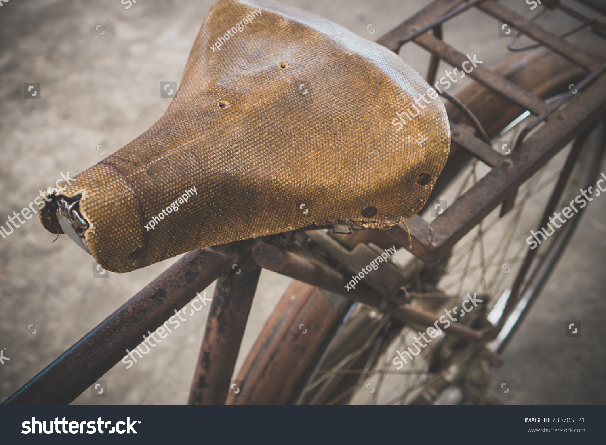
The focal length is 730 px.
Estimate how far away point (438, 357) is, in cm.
90.9
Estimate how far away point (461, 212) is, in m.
0.623
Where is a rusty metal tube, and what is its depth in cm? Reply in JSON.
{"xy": [338, 285], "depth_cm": 63.8}
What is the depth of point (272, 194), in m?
0.521
